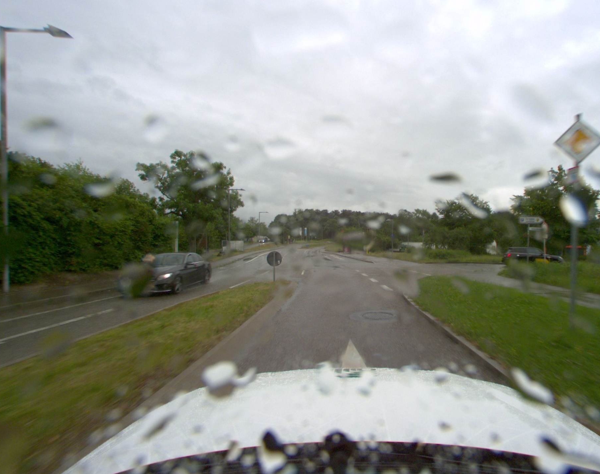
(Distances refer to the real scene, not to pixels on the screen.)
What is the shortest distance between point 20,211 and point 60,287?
2956 mm

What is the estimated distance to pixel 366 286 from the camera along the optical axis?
39.7ft

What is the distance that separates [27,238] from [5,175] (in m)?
2.00

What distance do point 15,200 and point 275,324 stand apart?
10.5 metres

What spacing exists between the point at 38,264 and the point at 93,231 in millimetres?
3058

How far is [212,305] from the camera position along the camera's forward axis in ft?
25.8

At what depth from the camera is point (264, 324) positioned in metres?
6.62

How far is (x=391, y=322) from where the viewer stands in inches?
243

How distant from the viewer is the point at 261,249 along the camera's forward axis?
73079 millimetres

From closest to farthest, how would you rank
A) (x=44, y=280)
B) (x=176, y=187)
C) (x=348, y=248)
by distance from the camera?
(x=44, y=280)
(x=176, y=187)
(x=348, y=248)

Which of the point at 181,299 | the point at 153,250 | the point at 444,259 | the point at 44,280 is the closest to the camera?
the point at 181,299

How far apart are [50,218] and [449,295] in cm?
1431

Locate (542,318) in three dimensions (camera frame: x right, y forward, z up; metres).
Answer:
(4.02, 4.74, -1.32)

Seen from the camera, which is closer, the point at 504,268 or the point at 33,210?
the point at 33,210

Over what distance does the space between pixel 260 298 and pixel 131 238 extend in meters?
12.8

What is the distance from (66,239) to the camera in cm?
1428

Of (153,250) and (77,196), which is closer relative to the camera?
(77,196)

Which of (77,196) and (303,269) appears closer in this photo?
(77,196)

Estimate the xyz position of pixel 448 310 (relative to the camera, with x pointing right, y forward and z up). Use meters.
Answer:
(3.05, 6.13, -1.49)

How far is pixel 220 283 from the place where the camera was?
14682mm

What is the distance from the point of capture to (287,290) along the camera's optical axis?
11.0m

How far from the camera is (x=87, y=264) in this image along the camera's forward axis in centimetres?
1522

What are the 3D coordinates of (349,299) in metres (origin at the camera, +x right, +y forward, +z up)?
(1.54, 9.38, -1.83)
